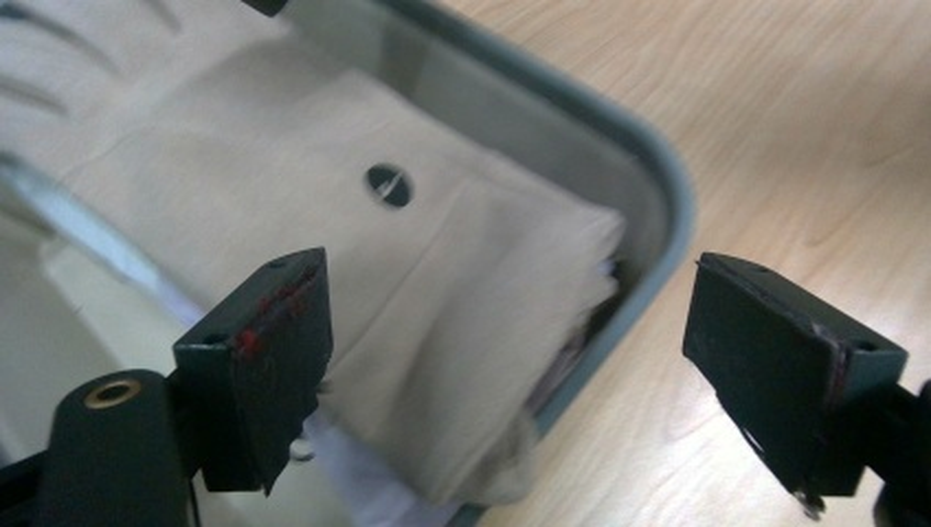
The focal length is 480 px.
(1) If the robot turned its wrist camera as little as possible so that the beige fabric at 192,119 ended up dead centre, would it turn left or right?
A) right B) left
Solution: B
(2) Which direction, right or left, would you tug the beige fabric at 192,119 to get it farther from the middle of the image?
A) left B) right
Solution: A
